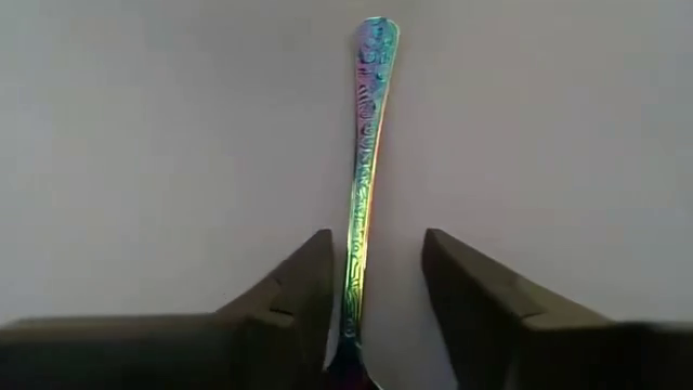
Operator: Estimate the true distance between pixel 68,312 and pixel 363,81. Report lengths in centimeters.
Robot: about 12.1 cm
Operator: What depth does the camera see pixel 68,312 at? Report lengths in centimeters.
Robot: about 10.7 cm
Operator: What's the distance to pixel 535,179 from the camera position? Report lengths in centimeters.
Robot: about 11.5 cm
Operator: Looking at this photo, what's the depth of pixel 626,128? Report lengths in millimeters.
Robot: about 121 mm
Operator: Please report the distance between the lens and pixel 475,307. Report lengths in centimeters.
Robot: about 7.4 cm
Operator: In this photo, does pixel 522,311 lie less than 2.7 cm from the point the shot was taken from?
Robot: no
